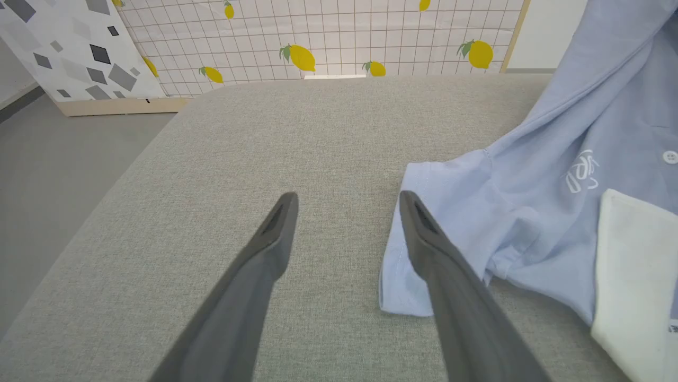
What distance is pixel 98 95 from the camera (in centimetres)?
102.3

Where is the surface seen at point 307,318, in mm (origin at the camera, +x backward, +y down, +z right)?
(-172, 92, -20)

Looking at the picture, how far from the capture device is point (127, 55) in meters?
0.894

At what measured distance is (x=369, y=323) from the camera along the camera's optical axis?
0.167 meters

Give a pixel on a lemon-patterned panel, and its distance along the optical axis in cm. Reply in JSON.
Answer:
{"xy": [339, 37], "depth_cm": 82.0}

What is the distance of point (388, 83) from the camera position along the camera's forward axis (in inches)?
15.31

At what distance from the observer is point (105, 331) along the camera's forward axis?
0.178 meters

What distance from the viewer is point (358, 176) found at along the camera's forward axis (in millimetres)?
246

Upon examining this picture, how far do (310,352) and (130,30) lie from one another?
1125 mm

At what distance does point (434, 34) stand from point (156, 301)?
0.927 m

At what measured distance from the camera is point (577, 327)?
0.155m

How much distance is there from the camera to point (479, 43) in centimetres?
80.6

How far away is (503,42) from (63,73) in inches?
63.25

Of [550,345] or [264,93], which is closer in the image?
[550,345]

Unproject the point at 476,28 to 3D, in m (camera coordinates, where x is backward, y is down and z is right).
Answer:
(-0.776, -0.464, 0.426)

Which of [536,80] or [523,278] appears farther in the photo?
[536,80]

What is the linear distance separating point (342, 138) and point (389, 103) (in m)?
0.096

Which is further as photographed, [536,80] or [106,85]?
[106,85]
